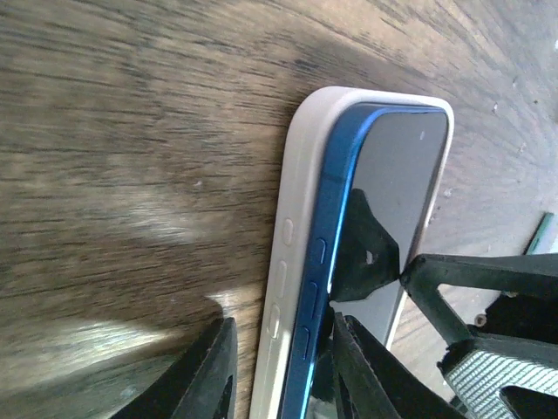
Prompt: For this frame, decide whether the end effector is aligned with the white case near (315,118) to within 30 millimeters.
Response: No.

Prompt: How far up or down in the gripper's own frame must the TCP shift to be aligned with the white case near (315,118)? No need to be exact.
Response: Up 0.06 meters.

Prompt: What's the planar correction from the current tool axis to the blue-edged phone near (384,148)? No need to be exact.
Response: Right 0.02 meters, then up 0.05 meters.

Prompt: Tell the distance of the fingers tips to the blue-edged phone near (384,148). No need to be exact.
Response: approx 0.06 meters

